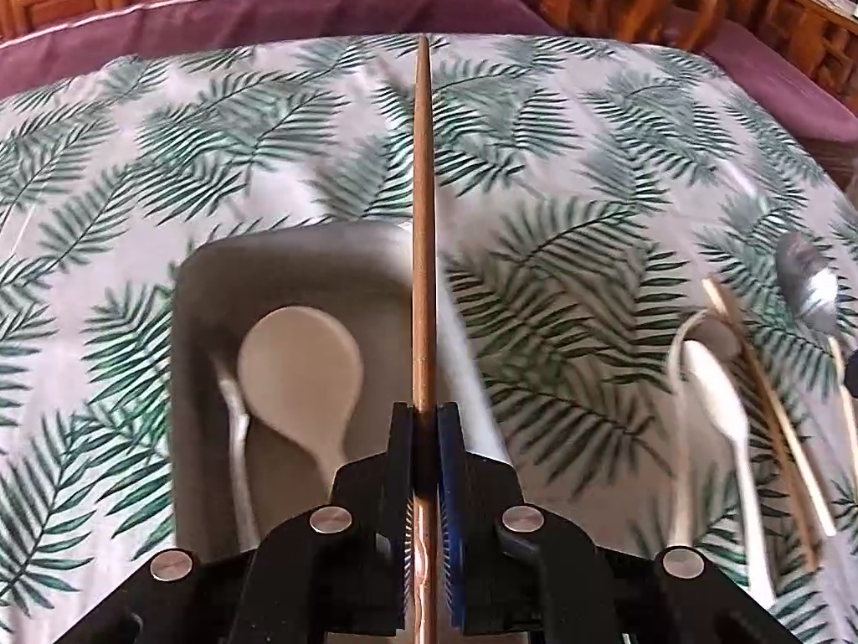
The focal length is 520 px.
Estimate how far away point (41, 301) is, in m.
0.259
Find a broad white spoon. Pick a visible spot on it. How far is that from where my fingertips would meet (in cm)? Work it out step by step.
Where the fingertips would meet: at (424, 425), depth ≈ 13.1 cm
Broad white spoon: at (301, 374), depth ≈ 22.2 cm
Ahead = object depth − fingertip depth = 22.2 − 13.1 = 9.1 cm
Right of the fingertips ≈ -5.5 cm
Down from the fingertips ≈ 0.2 cm
Distance = √(ahead² + right² + down²) = √(9.1² + (-5.5)² + 0.2²) = 10.6 cm
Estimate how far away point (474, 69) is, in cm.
47.3
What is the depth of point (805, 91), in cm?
88.6
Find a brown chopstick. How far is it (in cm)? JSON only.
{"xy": [423, 224], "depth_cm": 14.2}
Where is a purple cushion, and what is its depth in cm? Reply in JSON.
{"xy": [258, 6], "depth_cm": 81.7}
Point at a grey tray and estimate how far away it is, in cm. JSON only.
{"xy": [291, 246], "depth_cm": 24.4}
